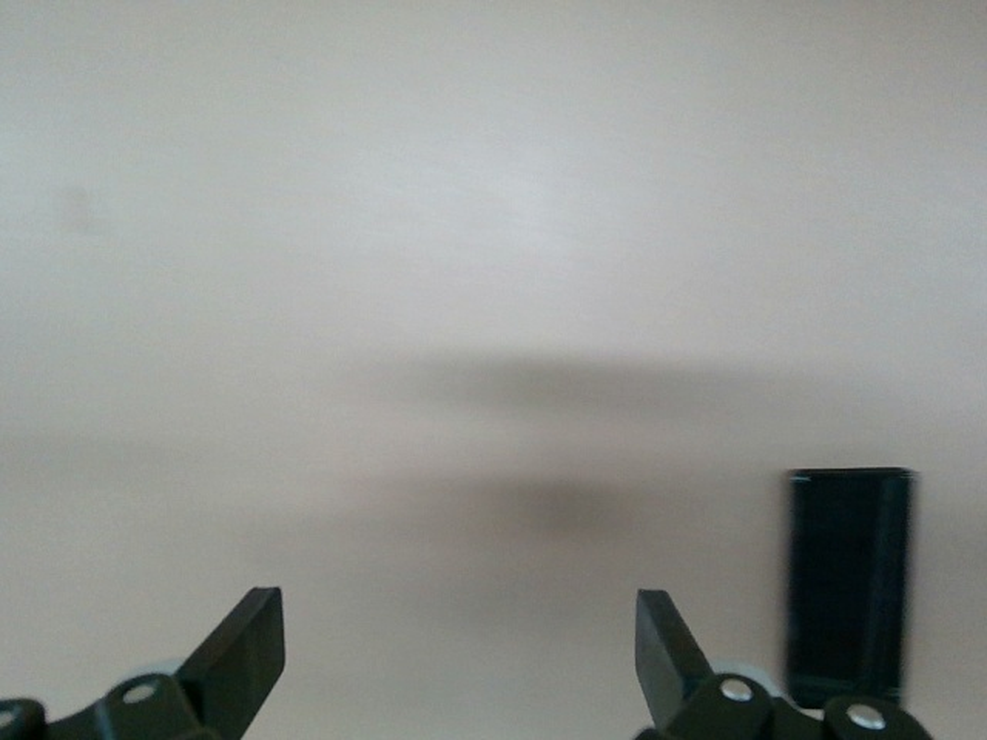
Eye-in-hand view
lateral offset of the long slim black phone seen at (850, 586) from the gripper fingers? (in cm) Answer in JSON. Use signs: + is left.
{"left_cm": -23.2}

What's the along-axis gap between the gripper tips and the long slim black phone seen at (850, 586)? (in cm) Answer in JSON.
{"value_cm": 20.3}

